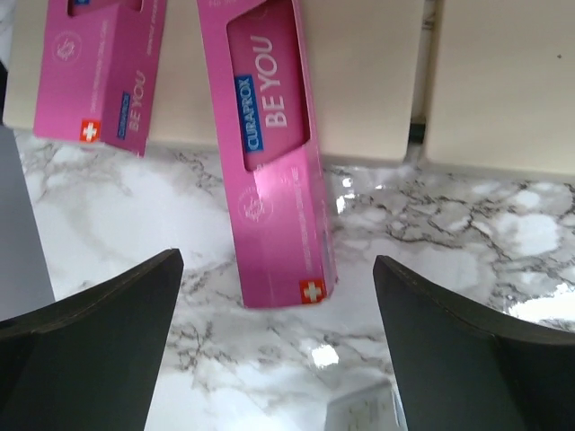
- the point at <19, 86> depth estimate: 0.205m
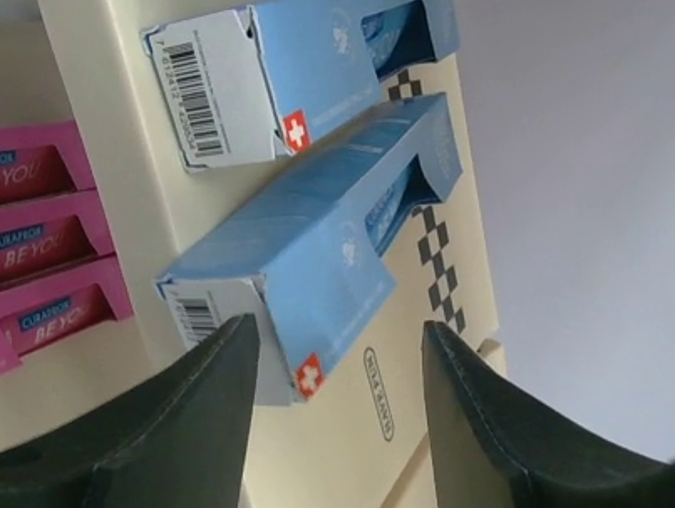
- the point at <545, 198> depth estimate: 0.441m
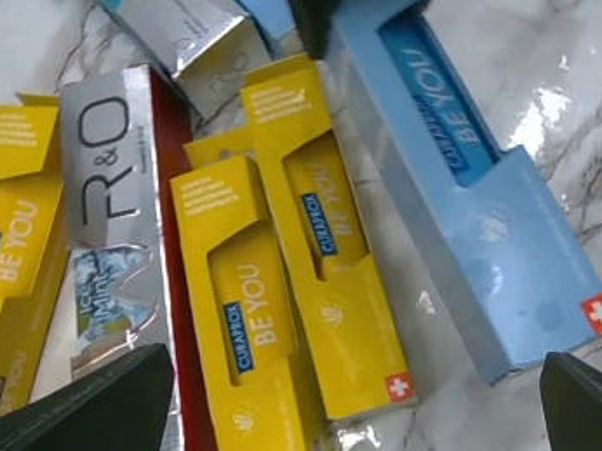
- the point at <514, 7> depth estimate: 0.341m
